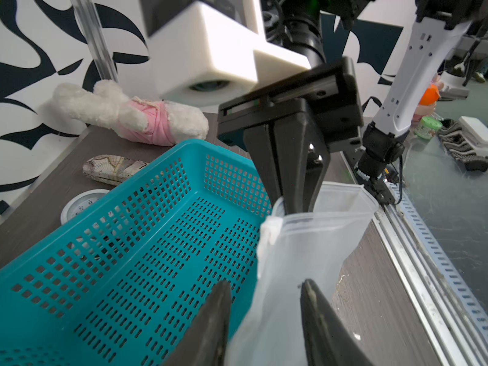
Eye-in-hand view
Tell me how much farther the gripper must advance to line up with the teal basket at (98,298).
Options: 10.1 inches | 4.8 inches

4.8 inches

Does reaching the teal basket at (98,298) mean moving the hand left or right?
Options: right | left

left

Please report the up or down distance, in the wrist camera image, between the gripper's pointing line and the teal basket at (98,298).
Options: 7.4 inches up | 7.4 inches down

7.4 inches down

